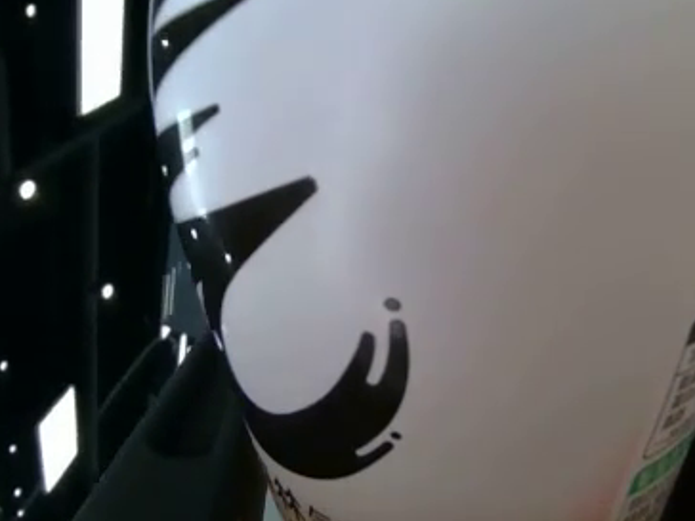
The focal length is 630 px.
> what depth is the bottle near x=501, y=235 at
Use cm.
about 5.2 cm
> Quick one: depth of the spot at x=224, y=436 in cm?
about 8.1 cm
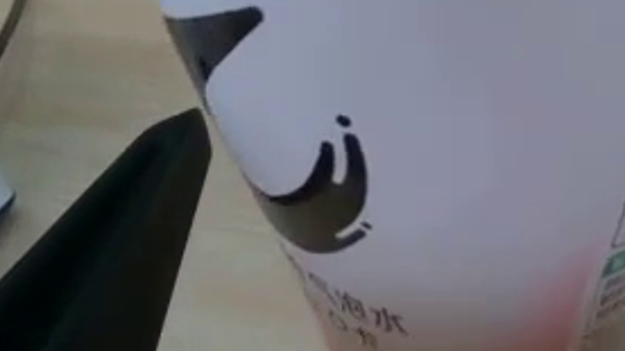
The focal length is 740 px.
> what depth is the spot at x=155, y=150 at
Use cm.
about 10.7 cm
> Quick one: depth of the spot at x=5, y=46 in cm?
about 33.6 cm
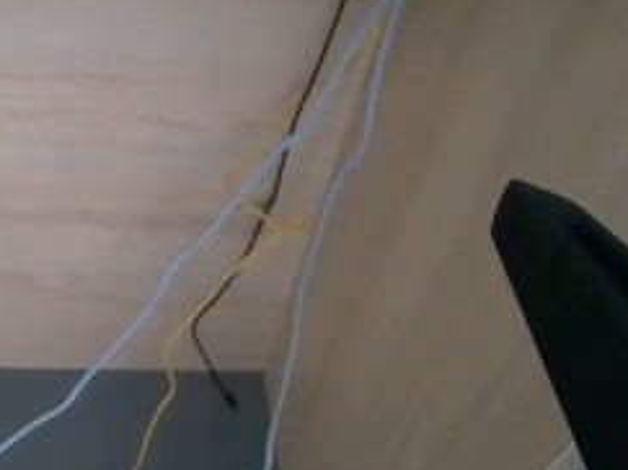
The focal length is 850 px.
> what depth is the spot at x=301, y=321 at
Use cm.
about 104.1 cm
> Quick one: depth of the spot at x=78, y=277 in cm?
about 100.2 cm
